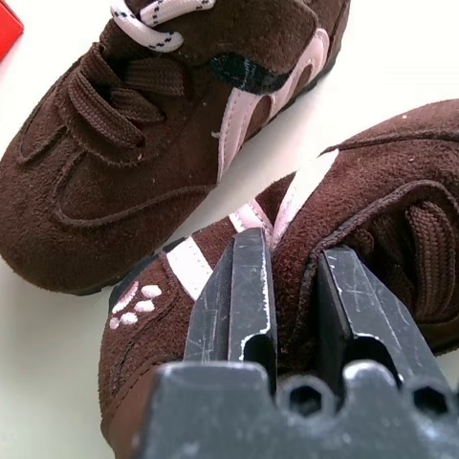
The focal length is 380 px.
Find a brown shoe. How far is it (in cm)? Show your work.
Location: (140, 129)
Edge pixels: (90, 48), (222, 174)
Size in the image = sqrt((222 - 90)**2 + (174 - 48)**2) = 182 px
Actual size ~ 6.5 cm
Depth = focal length * actual size / size in the image = 380 * 6.5 / 182 = 13.6 cm
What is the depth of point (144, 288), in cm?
10.9
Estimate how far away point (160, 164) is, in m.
0.141
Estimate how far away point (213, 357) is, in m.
0.061
